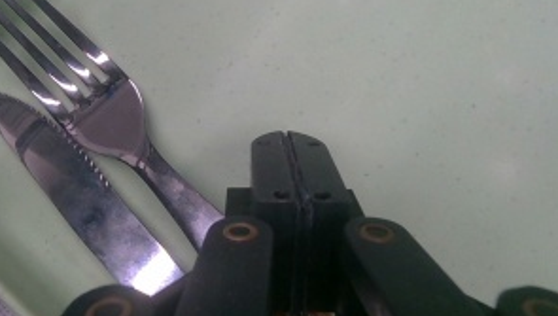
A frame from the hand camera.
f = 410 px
[request] Quick one: depth of point x=25, y=224?
[reply] Approximately 4.3 inches.
[request] Guess how far the fork at x=97, y=110 is from the lens.
[reply] Approximately 4.6 inches.
[request] Camera distance of point x=307, y=14?
[reply] Approximately 4.9 inches.
[request] Estimate how far from the lens point x=29, y=31 is.
[reply] Approximately 4.6 inches.
[request] Give me the depth of point x=55, y=279.
[reply] Approximately 4.2 inches.
[request] What's the distance to point x=173, y=235 from the camera position?
[reply] Approximately 4.4 inches.
